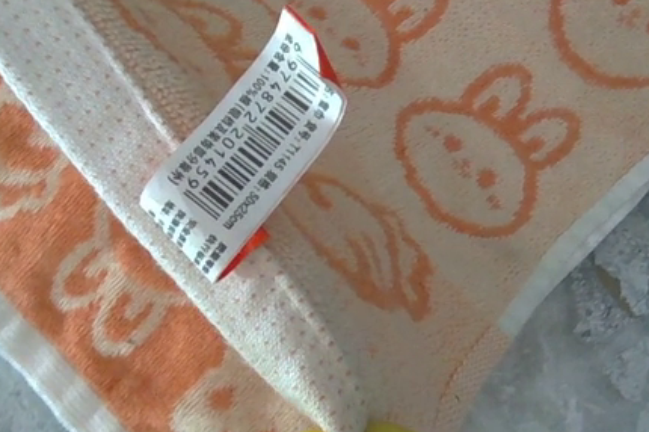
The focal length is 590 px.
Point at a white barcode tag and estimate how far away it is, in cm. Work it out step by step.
Pixel: (240, 162)
Edges: (175, 242), (319, 59)
Apparent size = sqrt((319 - 175)^2 + (242 - 59)^2) = 233 px
True size ≈ 3.2 cm
Depth = focal length * true size / apparent size = 590 * 3.2 / 233 = 8.1 cm
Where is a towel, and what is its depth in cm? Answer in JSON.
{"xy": [535, 33], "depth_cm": 18.5}
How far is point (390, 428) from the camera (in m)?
0.09
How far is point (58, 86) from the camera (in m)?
0.09
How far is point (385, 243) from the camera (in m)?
0.17
